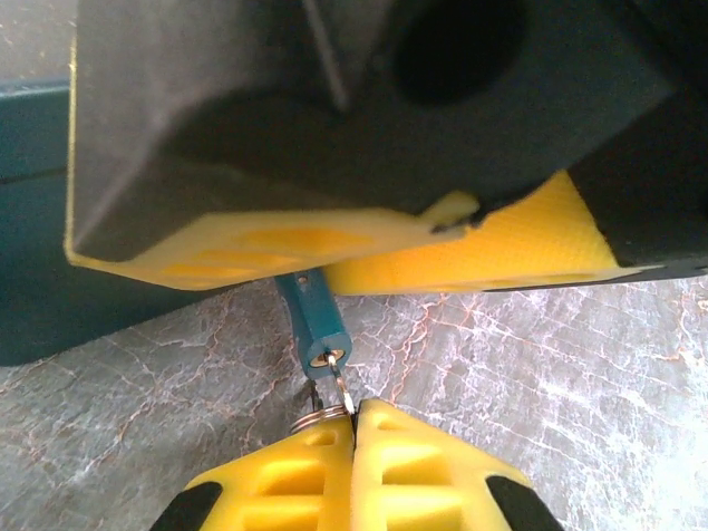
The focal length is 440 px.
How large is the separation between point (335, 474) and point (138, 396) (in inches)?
2.73

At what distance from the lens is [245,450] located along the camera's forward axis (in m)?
0.109

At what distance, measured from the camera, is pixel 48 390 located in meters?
0.108

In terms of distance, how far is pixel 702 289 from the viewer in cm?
18.7

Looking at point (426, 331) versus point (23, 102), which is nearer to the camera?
point (23, 102)

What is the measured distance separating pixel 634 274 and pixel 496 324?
0.295 ft

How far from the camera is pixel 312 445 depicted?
77 millimetres

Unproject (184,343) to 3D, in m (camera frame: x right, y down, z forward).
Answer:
(-0.048, 0.022, 0.124)

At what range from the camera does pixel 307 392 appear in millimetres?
122

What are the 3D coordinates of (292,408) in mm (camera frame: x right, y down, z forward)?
(-17, 39, 118)

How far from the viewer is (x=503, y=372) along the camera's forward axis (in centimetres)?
14.0

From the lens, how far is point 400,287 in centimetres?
8.6

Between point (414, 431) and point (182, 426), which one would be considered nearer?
point (414, 431)

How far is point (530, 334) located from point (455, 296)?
1.12 inches

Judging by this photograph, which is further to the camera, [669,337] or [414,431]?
[669,337]

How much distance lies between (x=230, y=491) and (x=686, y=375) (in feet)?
0.538

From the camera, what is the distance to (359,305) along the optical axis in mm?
145

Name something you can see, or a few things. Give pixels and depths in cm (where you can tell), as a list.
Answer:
- teal-headed key (318, 325): 9.5 cm
- small key ring (333, 377)
